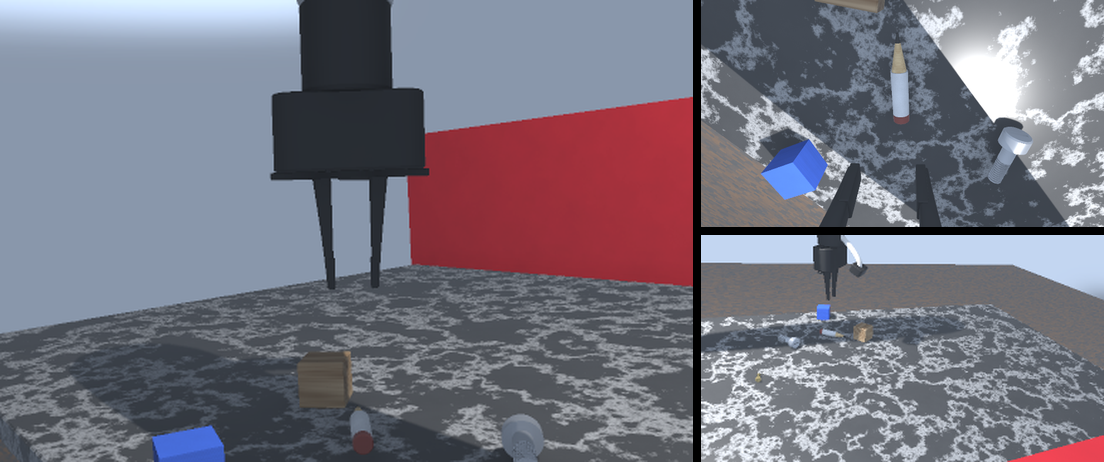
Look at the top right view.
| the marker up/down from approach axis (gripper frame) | 0.7 cm up. |
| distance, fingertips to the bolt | 15.8 cm. |
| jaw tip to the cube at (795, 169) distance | 15.8 cm. |
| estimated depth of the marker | 21.7 cm. |
